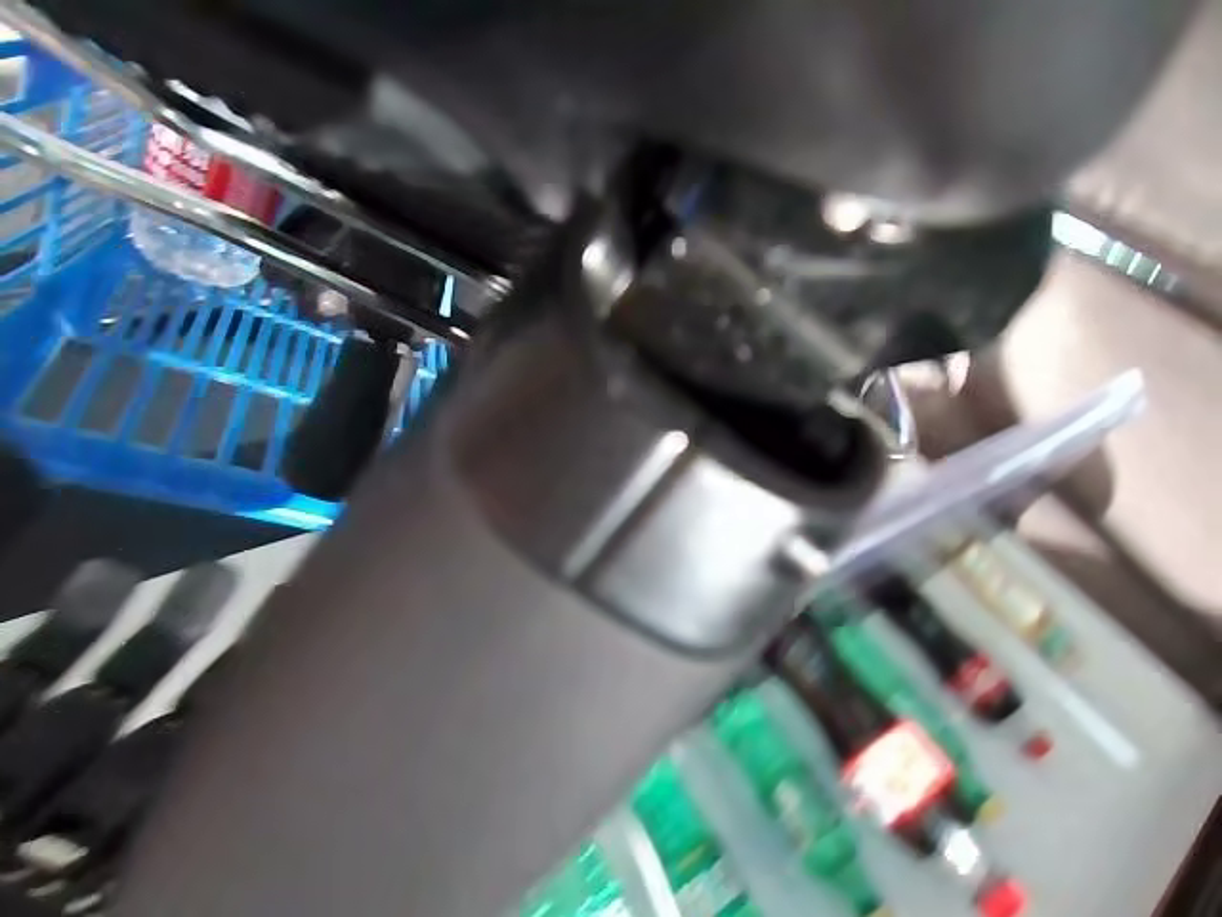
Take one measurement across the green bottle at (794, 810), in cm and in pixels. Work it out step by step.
Physical span: about 5.2 cm
Edges: (778, 822), (825, 790)
Apparent span = sqrt((825 - 778)^2 + (822 - 790)^2) = 57 px
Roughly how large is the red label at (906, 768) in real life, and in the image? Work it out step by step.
Physical span: about 6.0 cm
Edges: (863, 804), (936, 745)
Apparent span = sqrt((936 - 863)^2 + (804 - 745)^2) = 94 px
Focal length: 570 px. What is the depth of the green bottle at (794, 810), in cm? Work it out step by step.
Depth = focal length * physical span / apparent span = 570 * 5.2 / 57 = 52.0 cm
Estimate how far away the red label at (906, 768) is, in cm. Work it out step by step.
Depth = focal length * physical span / apparent span = 570 * 6.0 / 94 = 36.4 cm
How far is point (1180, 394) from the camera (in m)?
0.804
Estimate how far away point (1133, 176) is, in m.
0.791
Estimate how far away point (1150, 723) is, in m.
0.655
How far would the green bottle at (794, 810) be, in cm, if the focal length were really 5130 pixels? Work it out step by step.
Depth = focal length * physical span / apparent span = 5130 * 5.2 / 57 = 468.0 cm
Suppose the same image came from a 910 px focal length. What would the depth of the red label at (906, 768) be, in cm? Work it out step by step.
Depth = focal length * physical span / apparent span = 910 * 6.0 / 94 = 58.1 cm
